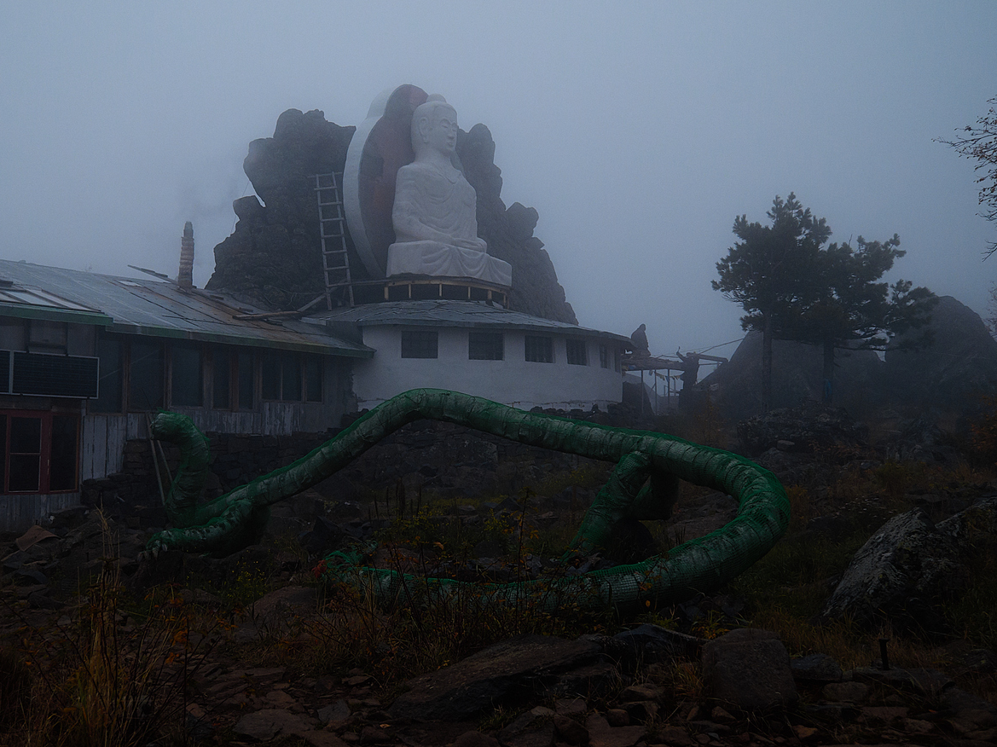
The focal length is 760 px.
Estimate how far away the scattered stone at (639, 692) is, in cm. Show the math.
Edge pixels: (621, 692), (664, 692)
True size ≈ 24.4 cm
Apparent size = 664 - 621 = 43 px
Distance from the camera = focal length · true size / apparent size = 760 · 24.4 / 43 = 431.3 cm
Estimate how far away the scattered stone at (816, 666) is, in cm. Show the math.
Edge pixels: (791, 669), (842, 669)
True size ≈ 30.1 cm
Apparent size = 842 - 791 = 51 px
Distance from the camera = focal length · true size / apparent size = 760 · 30.1 / 51 = 448.5 cm
